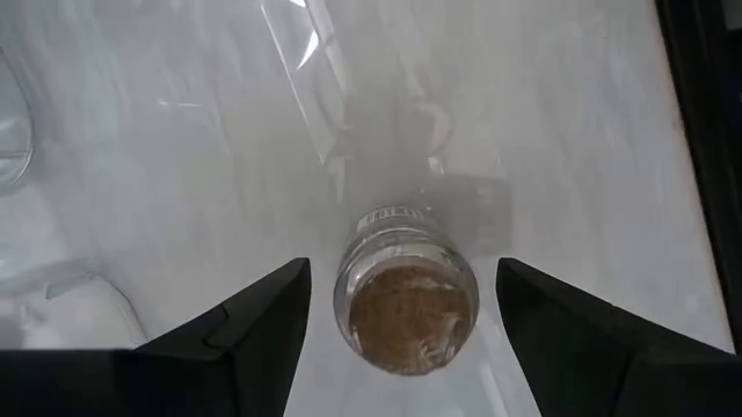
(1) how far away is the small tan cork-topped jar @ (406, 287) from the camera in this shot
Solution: About 95 millimeters.
